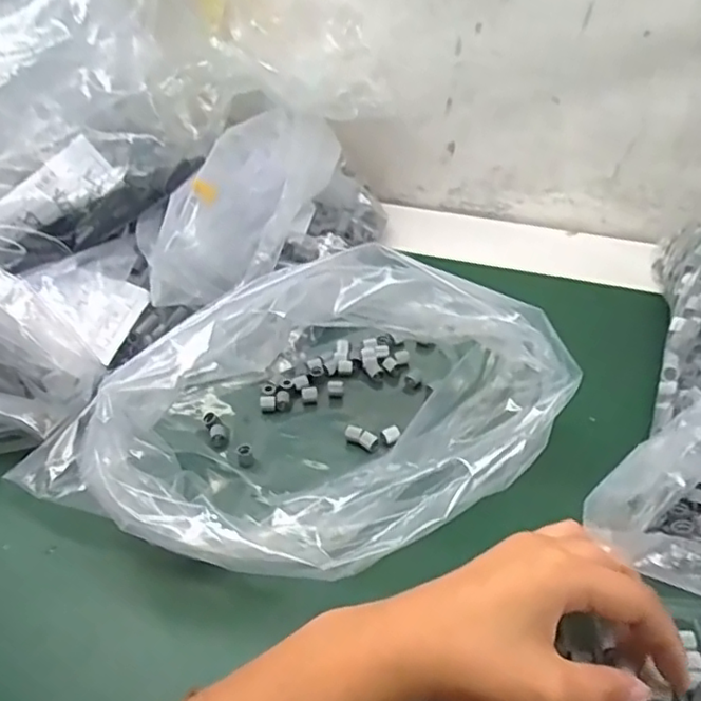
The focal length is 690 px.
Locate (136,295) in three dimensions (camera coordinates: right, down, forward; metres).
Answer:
(-0.141, -0.036, 0.452)

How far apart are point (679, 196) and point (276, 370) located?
13.13 inches

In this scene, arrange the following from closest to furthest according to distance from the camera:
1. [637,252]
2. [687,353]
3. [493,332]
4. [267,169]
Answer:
1. [493,332]
2. [687,353]
3. [267,169]
4. [637,252]

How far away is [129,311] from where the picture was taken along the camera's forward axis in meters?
0.443

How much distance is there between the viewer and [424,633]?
24.3cm

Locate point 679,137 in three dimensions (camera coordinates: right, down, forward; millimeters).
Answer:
(233, -149, 529)

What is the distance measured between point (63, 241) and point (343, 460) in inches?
9.73

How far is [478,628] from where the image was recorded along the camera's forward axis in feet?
0.798

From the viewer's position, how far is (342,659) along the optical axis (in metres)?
0.234

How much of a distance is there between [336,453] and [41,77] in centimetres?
30.2

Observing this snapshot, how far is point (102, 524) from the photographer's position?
34.6cm

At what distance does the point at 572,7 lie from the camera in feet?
1.687

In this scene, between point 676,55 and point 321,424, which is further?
point 676,55

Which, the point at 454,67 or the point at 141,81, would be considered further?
the point at 454,67

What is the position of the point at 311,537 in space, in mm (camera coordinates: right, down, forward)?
(-19, 93, 334)

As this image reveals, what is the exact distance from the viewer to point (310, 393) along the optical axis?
434 millimetres

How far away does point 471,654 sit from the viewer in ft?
0.780

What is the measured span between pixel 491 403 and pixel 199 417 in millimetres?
175

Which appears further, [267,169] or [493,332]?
[267,169]

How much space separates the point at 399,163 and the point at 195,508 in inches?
16.23

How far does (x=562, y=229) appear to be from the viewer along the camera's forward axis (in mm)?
592

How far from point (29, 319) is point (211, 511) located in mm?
155

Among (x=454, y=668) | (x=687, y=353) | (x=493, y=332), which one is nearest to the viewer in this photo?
(x=454, y=668)
